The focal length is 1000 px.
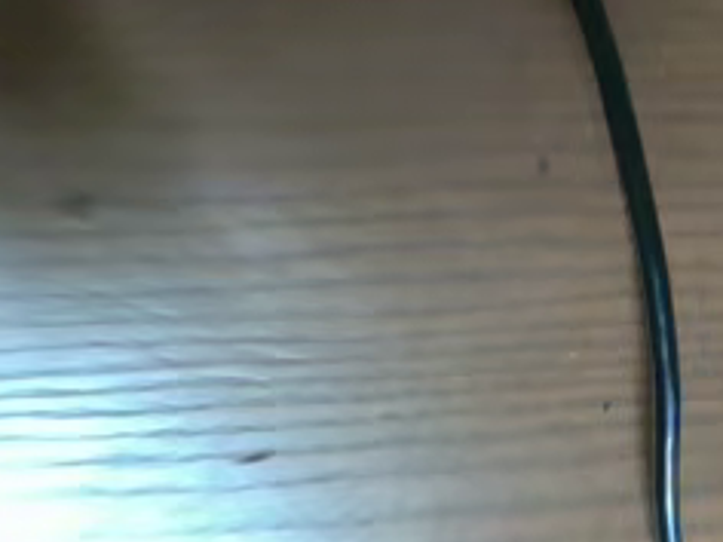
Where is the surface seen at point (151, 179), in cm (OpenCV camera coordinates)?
(-3.0, -1.3, 15.3)

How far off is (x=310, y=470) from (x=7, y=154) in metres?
0.068

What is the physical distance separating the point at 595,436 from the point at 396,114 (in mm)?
70

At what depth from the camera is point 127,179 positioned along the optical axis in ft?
0.499

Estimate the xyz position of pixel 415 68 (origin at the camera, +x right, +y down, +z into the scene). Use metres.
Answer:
(0.009, -0.031, 0.157)

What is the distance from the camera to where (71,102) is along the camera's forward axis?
14.8cm

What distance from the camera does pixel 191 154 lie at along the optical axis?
153 millimetres

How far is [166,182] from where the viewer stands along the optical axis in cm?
15.3

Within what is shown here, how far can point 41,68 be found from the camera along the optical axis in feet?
0.481

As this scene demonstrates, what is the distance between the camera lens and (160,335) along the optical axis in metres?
0.159

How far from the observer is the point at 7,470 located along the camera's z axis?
15.8 centimetres

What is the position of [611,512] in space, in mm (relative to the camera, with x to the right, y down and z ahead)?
(48, 46, 184)

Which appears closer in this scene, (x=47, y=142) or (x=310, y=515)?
(x=47, y=142)

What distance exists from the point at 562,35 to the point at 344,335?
60mm

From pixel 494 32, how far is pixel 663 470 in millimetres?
87

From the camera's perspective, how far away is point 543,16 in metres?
0.159

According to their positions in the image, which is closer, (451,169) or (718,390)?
(451,169)

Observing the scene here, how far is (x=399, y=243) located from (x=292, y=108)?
0.089 feet

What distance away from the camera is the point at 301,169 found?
157 mm

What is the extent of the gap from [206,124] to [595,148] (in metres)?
0.063
